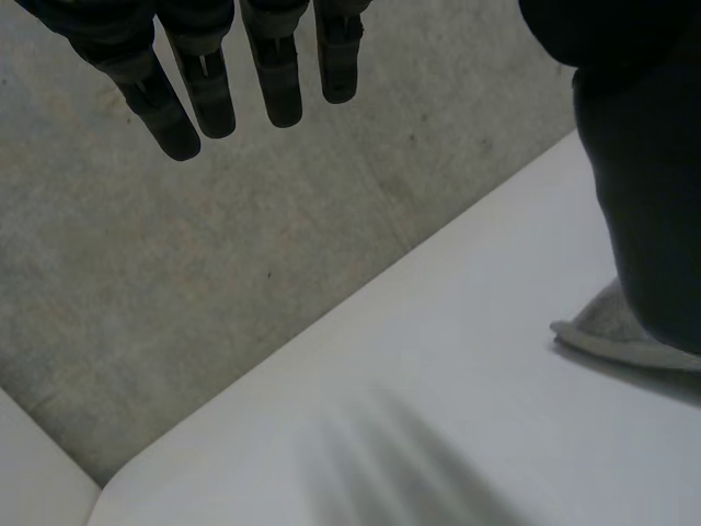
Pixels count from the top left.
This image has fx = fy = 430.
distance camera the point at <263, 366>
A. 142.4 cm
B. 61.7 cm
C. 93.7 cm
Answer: B. 61.7 cm
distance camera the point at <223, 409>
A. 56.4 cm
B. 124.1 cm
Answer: A. 56.4 cm
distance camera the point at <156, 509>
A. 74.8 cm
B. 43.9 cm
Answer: B. 43.9 cm
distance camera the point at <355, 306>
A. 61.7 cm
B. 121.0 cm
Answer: A. 61.7 cm
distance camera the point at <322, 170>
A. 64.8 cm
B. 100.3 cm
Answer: A. 64.8 cm
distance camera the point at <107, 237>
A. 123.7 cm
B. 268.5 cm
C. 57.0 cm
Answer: C. 57.0 cm
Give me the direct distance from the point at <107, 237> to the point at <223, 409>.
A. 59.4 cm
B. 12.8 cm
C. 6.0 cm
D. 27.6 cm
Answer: D. 27.6 cm
